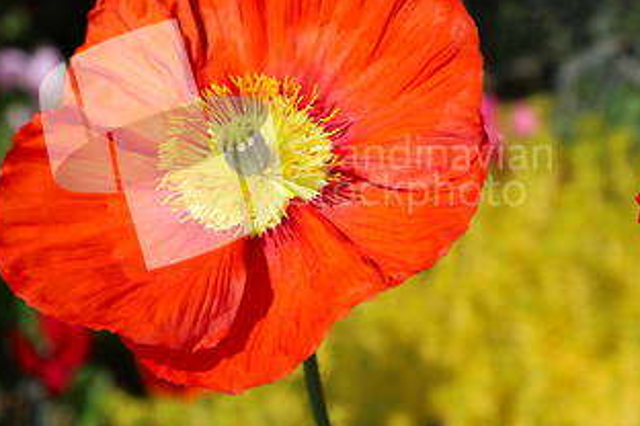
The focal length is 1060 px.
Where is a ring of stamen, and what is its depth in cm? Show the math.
Position in the image: (247, 154)
Edges: (158, 189), (333, 115)
Apparent size = sqrt((333 - 158)**2 + (189 - 115)**2) = 190 px
True size ~ 3.2 cm
Depth = focal length * true size / apparent size = 1060 * 3.2 / 190 = 17.9 cm
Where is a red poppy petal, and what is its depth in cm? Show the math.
Position in the image: (277, 308)
Edges: (179, 384), (351, 244)
Apparent size = sqrt((351 - 179)**2 + (384 - 244)**2) = 222 px
True size ~ 3.3 cm
Depth = focal length * true size / apparent size = 1060 * 3.3 / 222 = 15.8 cm
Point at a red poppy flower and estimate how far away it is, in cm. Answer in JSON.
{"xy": [257, 224], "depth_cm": 17.2}
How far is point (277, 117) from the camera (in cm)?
17.9
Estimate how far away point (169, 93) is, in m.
0.18
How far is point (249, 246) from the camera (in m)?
0.17
